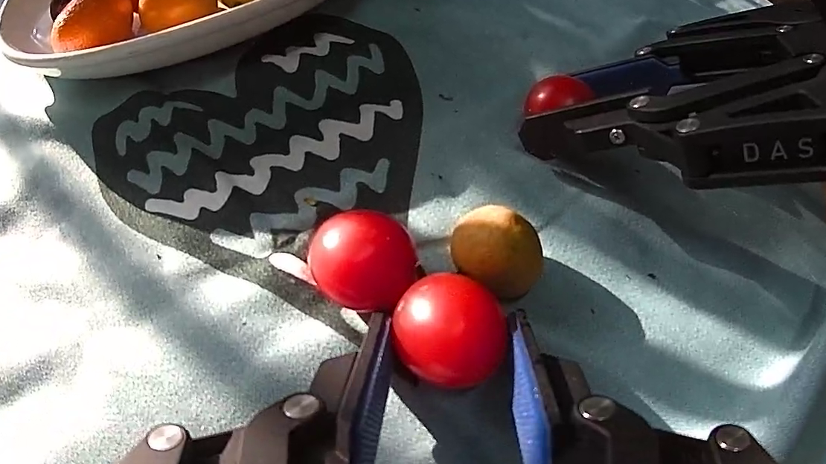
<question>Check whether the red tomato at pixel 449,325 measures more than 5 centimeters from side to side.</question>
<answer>No</answer>
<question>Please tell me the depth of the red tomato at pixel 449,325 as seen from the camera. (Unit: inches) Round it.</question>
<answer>Roughly 4 inches</answer>
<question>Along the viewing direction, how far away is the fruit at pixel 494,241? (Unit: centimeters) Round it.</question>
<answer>Roughly 13 centimeters</answer>
